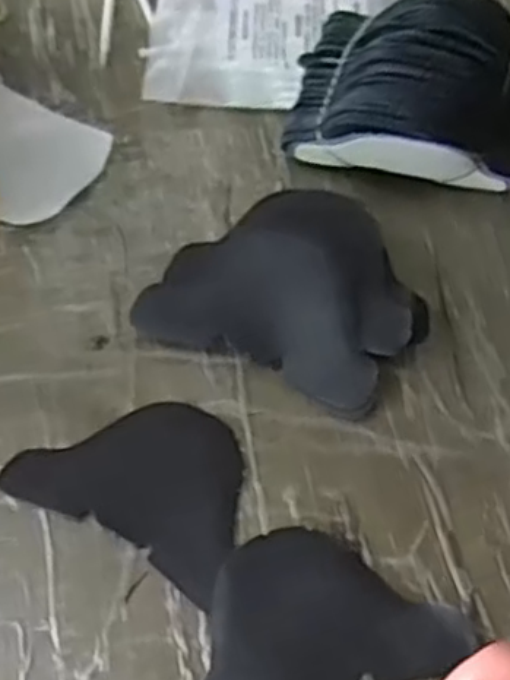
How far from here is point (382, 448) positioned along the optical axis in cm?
46.4

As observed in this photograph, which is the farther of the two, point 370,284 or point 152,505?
point 370,284

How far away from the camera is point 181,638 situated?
407 mm

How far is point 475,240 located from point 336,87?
0.12m

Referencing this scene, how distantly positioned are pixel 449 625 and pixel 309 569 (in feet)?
0.23

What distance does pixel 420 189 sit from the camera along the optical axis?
568mm

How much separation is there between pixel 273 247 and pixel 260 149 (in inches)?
3.78

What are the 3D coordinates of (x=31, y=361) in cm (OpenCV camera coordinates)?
(-12.3, 1.3, 49.3)

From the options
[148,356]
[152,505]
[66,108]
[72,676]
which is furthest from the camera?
[66,108]

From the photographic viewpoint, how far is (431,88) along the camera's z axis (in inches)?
19.81

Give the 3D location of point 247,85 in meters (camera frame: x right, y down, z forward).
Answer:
(-0.005, -0.163, 0.598)

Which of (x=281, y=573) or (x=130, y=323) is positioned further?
(x=130, y=323)

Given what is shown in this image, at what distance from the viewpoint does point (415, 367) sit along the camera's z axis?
19.39 inches

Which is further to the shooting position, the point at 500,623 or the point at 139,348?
the point at 139,348

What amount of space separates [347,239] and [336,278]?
0.98 inches

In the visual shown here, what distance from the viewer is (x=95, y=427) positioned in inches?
18.58

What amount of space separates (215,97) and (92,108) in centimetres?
8.1

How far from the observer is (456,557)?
1.412 feet

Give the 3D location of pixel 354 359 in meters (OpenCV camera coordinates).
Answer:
(0.054, 0.011, 0.486)

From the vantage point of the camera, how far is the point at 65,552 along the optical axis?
0.43m

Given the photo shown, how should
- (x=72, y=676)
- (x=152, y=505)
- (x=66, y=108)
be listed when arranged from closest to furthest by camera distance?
1. (x=72, y=676)
2. (x=152, y=505)
3. (x=66, y=108)

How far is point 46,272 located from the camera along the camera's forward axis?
0.53 m
